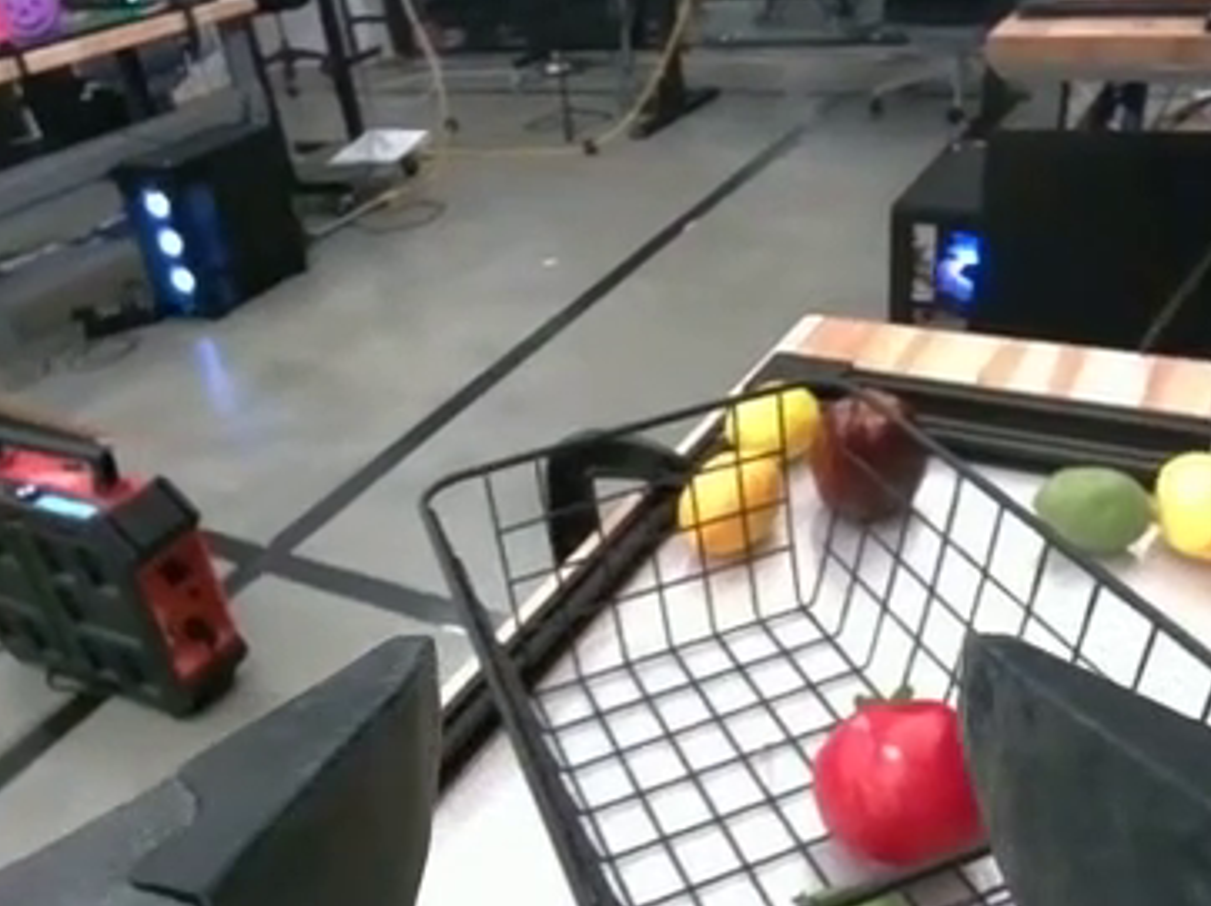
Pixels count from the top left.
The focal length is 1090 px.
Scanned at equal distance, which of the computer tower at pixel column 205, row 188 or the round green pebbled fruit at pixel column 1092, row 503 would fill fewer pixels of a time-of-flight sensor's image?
The round green pebbled fruit
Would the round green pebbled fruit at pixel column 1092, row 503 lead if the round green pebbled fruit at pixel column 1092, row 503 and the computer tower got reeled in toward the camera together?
Yes
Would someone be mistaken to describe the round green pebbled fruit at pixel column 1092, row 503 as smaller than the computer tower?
No
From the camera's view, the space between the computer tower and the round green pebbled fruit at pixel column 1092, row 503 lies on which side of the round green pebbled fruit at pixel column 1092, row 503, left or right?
Left
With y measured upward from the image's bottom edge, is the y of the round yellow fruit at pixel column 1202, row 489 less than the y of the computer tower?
Yes
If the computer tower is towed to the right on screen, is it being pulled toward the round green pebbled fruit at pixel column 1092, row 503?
Yes
